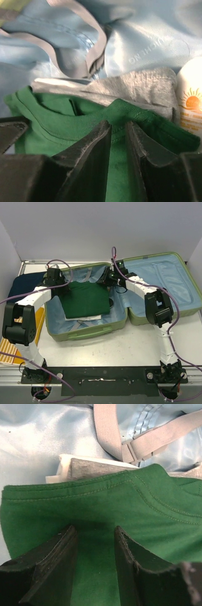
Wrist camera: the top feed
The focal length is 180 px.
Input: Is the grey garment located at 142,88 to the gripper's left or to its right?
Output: Right
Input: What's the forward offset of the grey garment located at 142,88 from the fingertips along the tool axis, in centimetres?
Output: Approximately 2.9 centimetres
